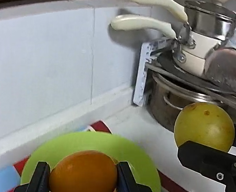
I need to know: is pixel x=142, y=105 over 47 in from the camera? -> no
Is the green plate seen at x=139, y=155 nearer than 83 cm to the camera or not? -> yes
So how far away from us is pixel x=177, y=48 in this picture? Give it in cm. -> 44.1
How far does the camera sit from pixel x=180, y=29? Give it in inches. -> 19.0
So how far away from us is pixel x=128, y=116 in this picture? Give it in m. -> 0.503
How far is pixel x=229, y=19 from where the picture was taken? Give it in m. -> 0.358
